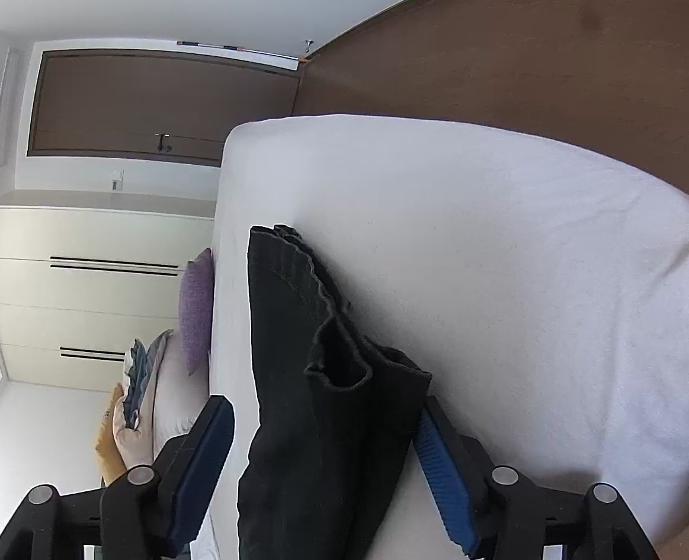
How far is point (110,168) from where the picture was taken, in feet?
Around 7.7 feet.
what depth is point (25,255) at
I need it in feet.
Estimated at 6.2 feet.
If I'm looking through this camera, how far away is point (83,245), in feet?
Estimated at 6.7 feet.
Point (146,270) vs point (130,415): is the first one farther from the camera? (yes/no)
Yes
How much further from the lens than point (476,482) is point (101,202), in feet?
6.6 feet farther.
